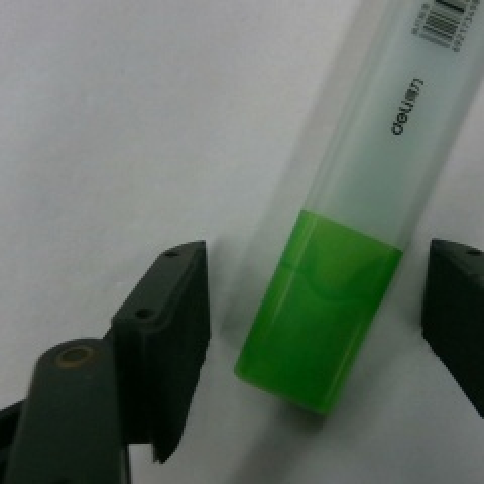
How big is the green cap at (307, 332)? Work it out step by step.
Real span: about 4.0 cm
Edges: (280, 395), (352, 231)
Span in pixels = sqrt((352 - 280)^2 + (395 - 231)^2) = 179 px
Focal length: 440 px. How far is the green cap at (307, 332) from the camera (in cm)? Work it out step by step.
Depth = focal length * real span / span in pixels = 440 * 4.0 / 179 = 9.8 cm
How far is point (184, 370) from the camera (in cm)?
7.6
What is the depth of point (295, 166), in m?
0.108
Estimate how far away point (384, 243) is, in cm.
9.6
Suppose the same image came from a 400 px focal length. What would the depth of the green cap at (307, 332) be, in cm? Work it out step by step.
Depth = focal length * real span / span in pixels = 400 * 4.0 / 179 = 8.9 cm
